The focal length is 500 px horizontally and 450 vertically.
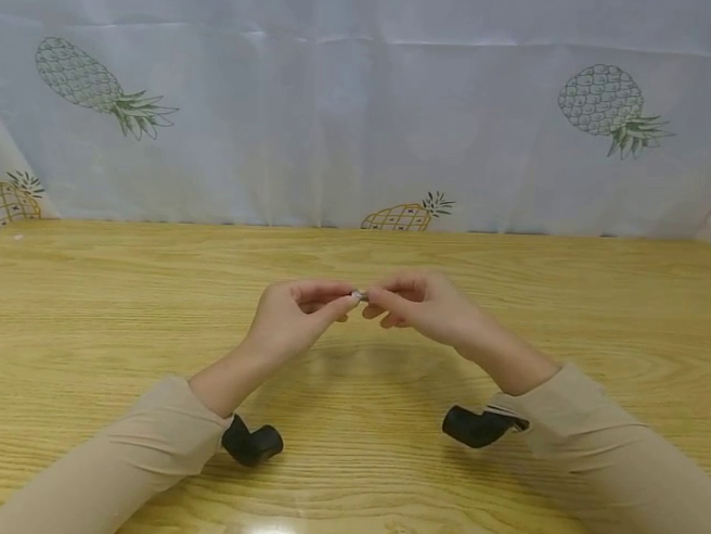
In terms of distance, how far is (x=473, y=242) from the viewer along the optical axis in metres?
0.706

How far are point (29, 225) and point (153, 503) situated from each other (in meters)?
0.470

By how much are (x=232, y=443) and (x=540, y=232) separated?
1.771 feet

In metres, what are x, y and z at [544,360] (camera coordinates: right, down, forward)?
(0.141, 0.078, 0.384)

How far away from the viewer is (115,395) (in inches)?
18.66

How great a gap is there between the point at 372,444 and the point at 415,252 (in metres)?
0.309

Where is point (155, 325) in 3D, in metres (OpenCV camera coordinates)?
(-0.220, 0.071, 0.545)

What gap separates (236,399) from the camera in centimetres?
38.6

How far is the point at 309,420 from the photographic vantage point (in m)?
0.471

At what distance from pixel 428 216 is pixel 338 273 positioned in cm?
16.4

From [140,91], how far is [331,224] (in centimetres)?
30.7

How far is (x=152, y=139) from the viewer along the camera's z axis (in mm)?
583

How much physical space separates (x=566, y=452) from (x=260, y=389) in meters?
0.270

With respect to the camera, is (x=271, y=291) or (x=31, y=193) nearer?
(x=271, y=291)

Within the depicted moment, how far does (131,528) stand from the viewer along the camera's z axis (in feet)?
1.265

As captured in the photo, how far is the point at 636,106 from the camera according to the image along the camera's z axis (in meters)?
0.589

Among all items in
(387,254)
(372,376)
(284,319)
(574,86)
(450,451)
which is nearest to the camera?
(284,319)

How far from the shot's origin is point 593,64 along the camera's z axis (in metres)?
0.560

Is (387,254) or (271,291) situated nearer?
(271,291)

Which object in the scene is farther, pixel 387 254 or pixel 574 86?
pixel 387 254

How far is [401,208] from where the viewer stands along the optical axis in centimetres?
68.2

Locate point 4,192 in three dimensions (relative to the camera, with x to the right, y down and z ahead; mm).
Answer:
(-460, -108, 630)

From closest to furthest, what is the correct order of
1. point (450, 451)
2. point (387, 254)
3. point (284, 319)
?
point (284, 319) → point (450, 451) → point (387, 254)
